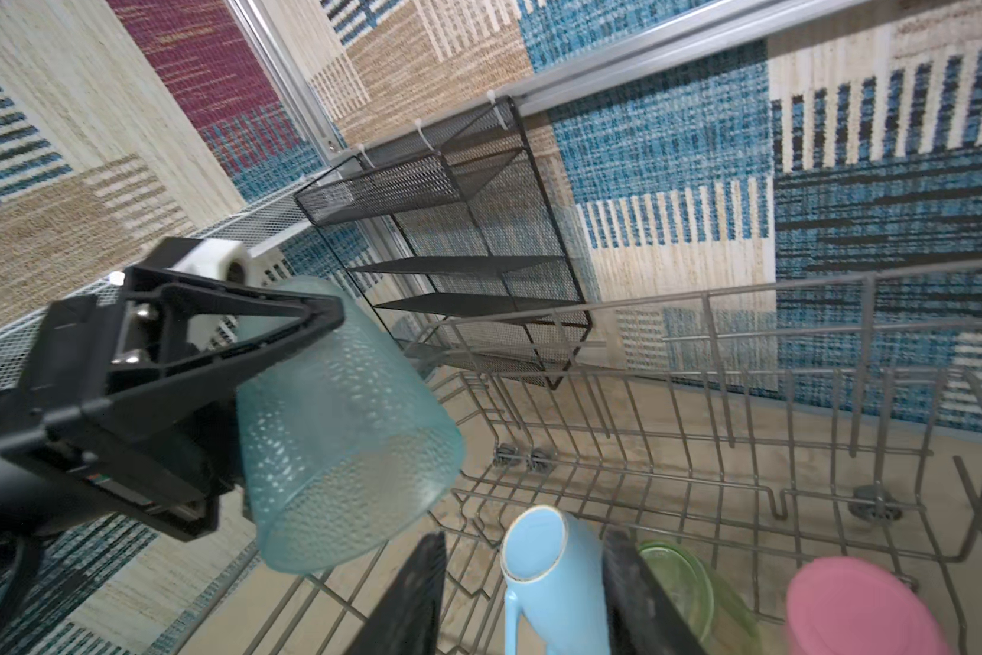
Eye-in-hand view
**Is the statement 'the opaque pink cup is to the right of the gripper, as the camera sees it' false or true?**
True.

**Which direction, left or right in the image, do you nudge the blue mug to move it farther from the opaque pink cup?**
Left.

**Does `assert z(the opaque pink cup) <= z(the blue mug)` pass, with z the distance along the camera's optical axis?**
Yes.

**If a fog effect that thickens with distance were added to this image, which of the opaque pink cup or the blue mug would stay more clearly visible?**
The opaque pink cup.

